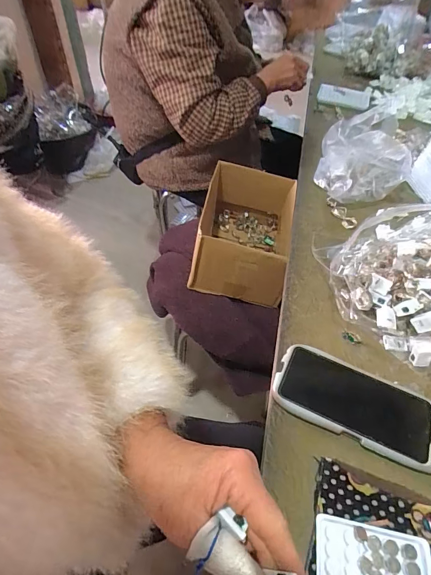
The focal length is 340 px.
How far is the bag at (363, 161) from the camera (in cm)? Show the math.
Opposite edges: (318, 162), (412, 161)
Real size ≈ 17.0 cm
Apparent size = √((412 − 318)² + (162 − 161)²) = 94 px
Depth = focal length × real size ÷ apparent size = 340 × 17.0 ÷ 94 = 61.5 cm
